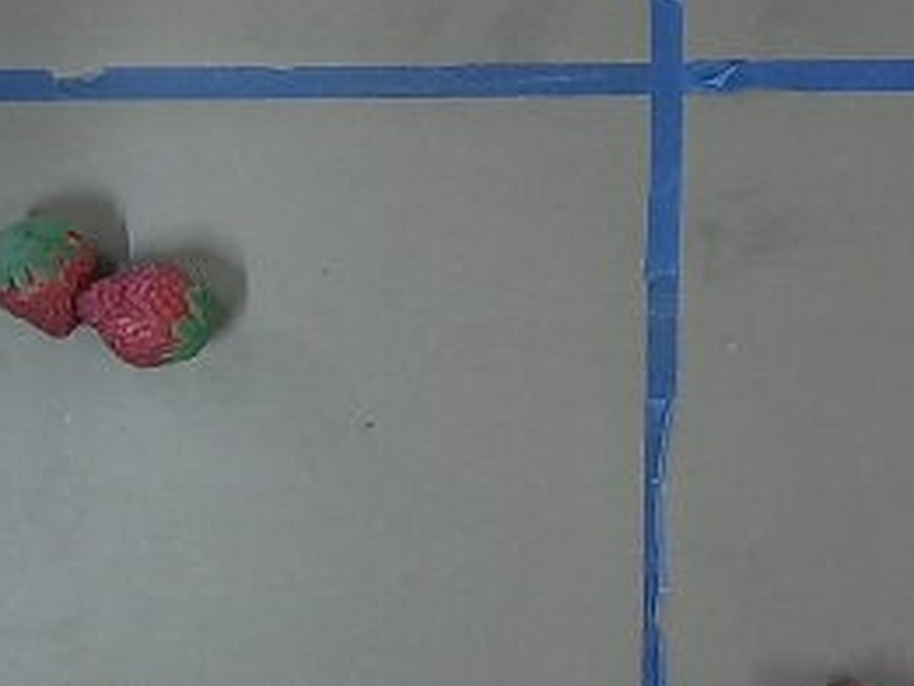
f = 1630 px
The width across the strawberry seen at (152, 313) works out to 3.0 centimeters.
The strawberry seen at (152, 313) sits 47.6 centimeters from the camera.
